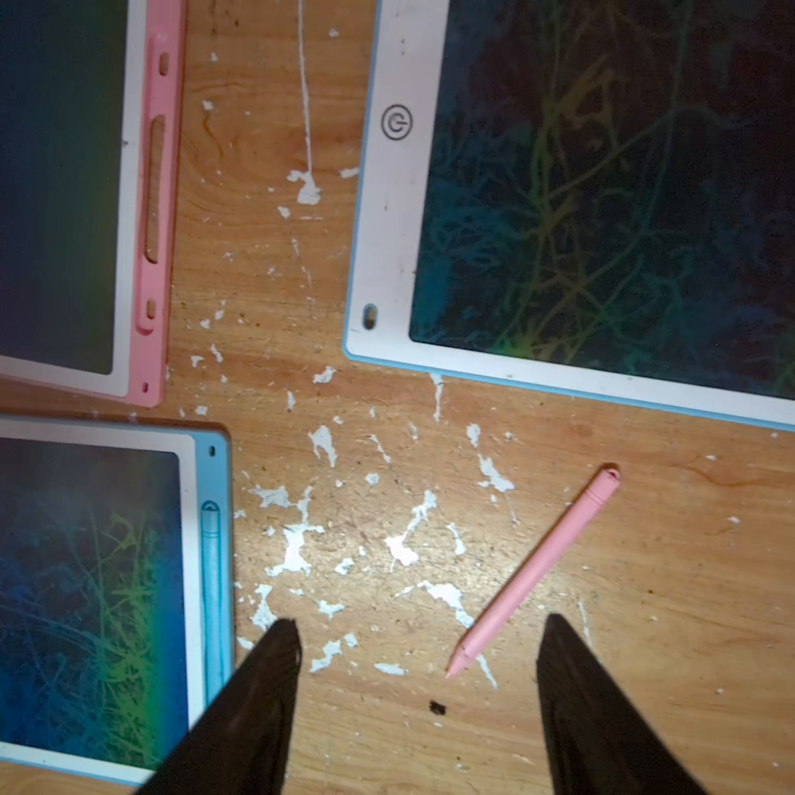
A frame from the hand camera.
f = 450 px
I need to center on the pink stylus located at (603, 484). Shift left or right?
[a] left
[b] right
b

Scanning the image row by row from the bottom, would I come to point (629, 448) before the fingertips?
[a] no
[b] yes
a

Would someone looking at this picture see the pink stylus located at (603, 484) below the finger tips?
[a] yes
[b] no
b

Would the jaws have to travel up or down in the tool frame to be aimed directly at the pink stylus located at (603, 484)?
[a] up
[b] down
b

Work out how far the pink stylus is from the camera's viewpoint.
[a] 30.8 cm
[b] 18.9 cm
b

